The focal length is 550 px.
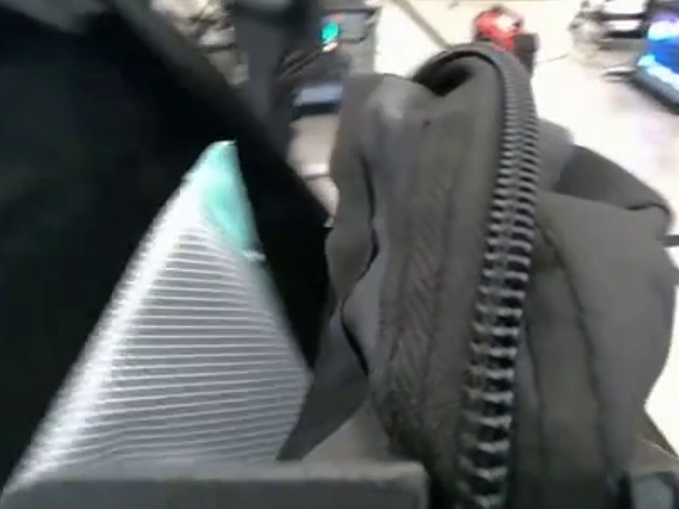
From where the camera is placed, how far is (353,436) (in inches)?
2.51

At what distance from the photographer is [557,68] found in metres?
3.340

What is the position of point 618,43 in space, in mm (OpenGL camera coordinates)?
(1996, 1516, -3714)

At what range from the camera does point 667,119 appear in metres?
2.862

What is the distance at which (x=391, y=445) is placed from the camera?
2.47 inches

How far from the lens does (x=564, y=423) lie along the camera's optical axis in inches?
2.43

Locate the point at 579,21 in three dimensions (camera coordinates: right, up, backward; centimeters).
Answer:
(183.2, 178.3, -400.1)

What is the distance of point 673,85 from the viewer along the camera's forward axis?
3064mm

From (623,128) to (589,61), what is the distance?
896mm

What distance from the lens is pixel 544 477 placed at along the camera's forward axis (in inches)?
2.26

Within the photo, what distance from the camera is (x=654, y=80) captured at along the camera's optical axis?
10.331ft

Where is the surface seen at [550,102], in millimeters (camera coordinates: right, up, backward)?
(1189, 854, -2970)

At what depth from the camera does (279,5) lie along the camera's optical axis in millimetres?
475

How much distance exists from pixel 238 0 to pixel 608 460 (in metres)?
0.523
